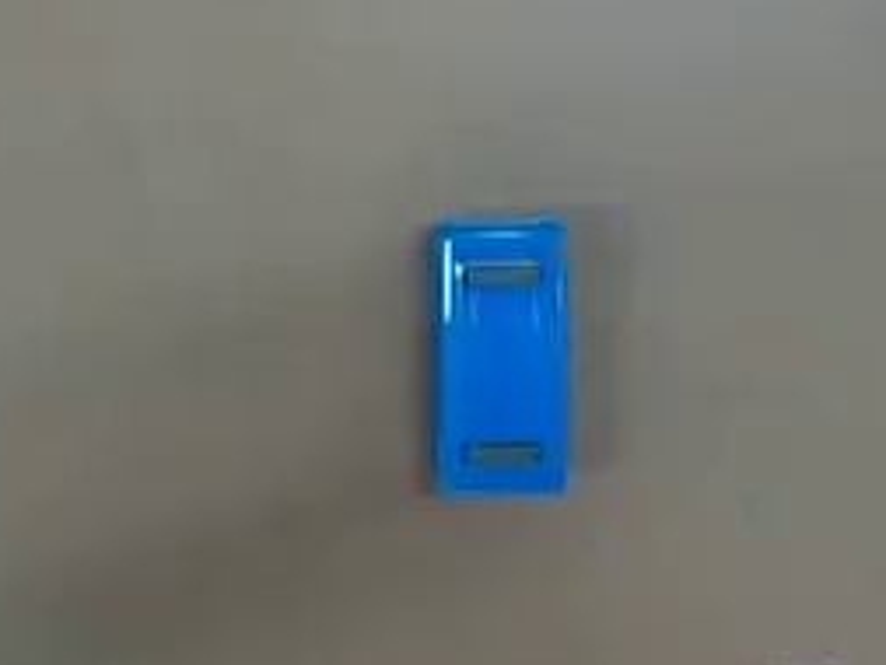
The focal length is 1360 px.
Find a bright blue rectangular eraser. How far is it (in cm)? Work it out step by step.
Position in the image: (499, 271)
Opposite edges: (499, 222), (499, 495)
Size in pixels = 495 - 222 = 273 px
True size ≈ 10.8 cm
Depth = focal length * true size / size in pixels = 1360 * 10.8 / 273 = 53.8 cm
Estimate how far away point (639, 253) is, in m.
0.558
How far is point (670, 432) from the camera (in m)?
0.564
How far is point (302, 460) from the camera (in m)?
0.569
